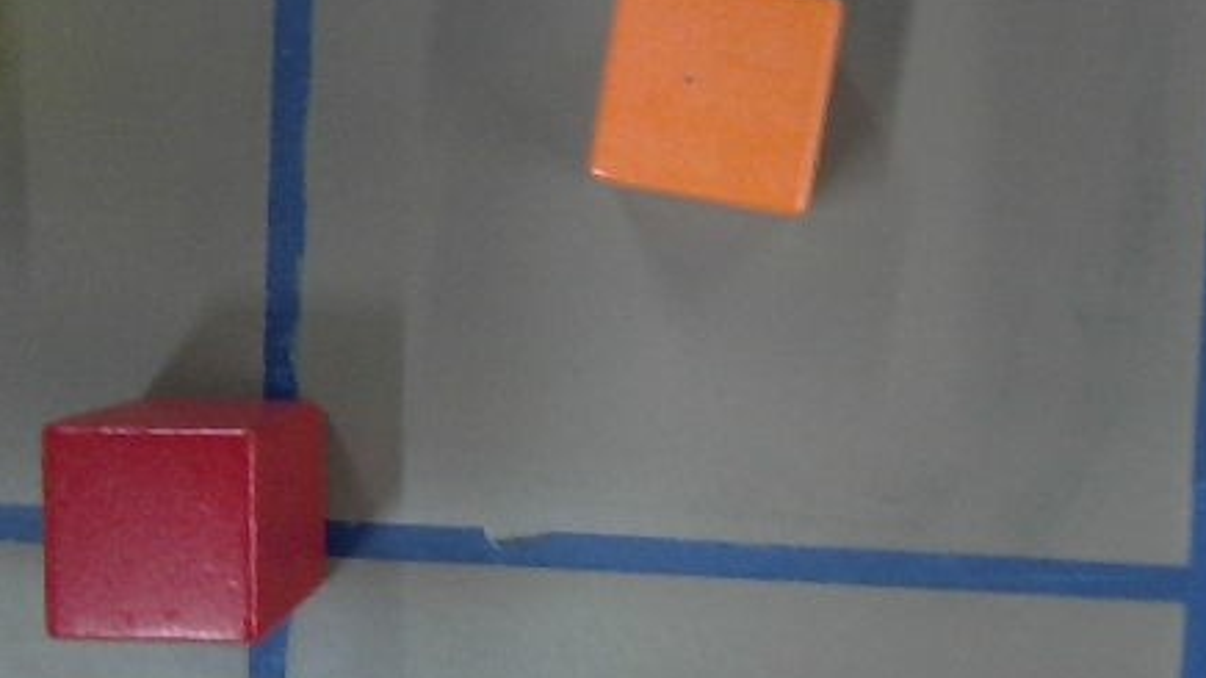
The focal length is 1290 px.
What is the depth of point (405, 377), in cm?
33.5
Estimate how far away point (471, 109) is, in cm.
32.9
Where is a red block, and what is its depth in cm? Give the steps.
Position in the image: (183, 505)
Endpoints: (45, 521), (325, 521)
Apparent span = 325 - 45 = 280 px
Actual span ≈ 6.4 cm
Depth = focal length * actual span / apparent span = 1290 * 6.4 / 280 = 29.5 cm
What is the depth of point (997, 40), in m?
0.328
